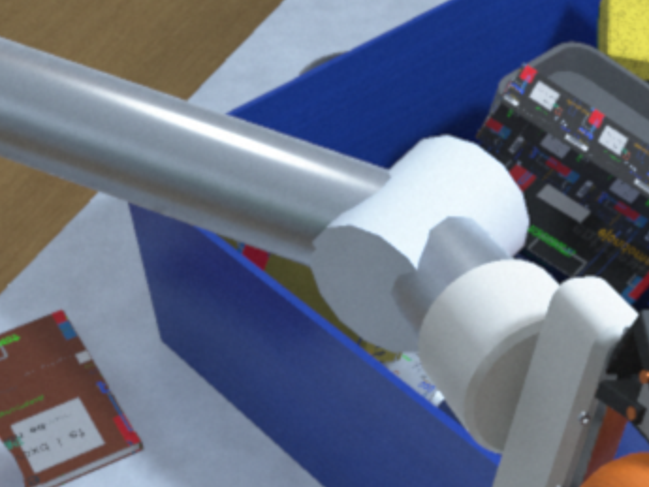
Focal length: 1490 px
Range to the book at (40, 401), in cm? About 112.6 centimetres.
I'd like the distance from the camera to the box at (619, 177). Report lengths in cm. About 98.7 centimetres.
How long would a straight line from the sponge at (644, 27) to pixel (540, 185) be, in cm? About 15.3 centimetres.
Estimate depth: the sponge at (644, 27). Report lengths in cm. About 118.8 centimetres.
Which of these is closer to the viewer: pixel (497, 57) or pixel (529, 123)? Pixel (529, 123).
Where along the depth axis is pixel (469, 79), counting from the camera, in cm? About 126.0 centimetres.
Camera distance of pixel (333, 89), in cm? About 116.6 centimetres.
